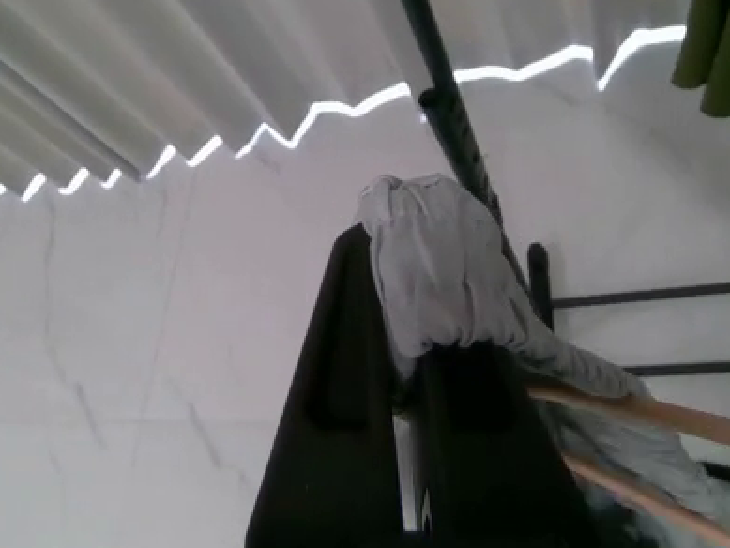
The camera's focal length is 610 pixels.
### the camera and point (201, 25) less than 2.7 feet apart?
No

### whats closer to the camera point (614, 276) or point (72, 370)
Looks like point (614, 276).

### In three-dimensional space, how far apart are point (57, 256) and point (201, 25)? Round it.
Approximately 3 feet.

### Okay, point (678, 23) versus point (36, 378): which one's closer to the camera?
Point (678, 23).

